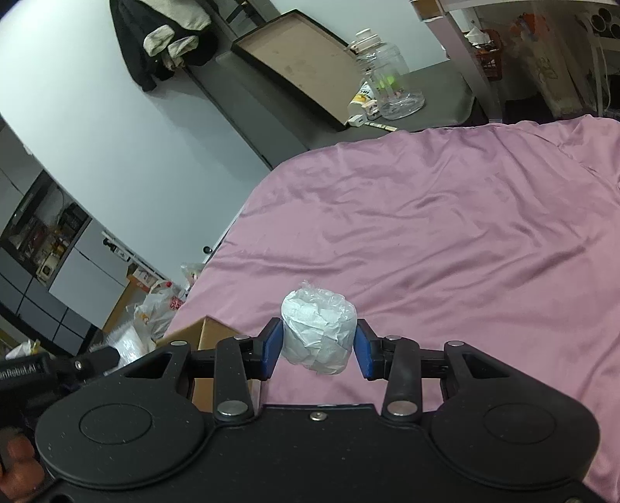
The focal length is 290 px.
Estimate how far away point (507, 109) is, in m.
0.638
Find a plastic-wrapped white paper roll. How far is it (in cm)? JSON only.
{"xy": [318, 333], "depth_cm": 12.4}
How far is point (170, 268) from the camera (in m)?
1.418
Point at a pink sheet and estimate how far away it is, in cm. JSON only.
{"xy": [446, 240], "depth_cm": 30.9}
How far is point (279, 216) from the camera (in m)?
0.555
